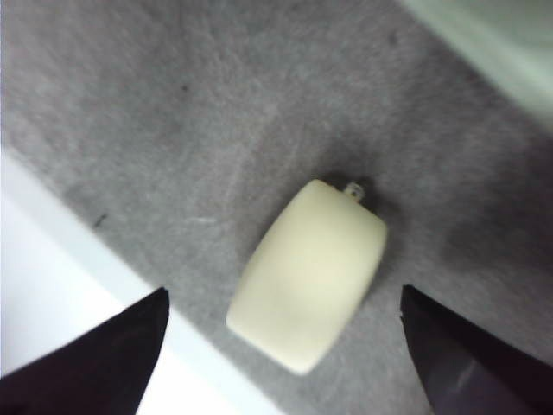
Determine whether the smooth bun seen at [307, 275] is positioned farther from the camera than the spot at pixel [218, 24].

nope

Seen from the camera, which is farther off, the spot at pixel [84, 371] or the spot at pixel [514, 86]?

spot at pixel [514, 86]

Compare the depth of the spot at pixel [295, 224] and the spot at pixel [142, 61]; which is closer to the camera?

spot at pixel [295, 224]

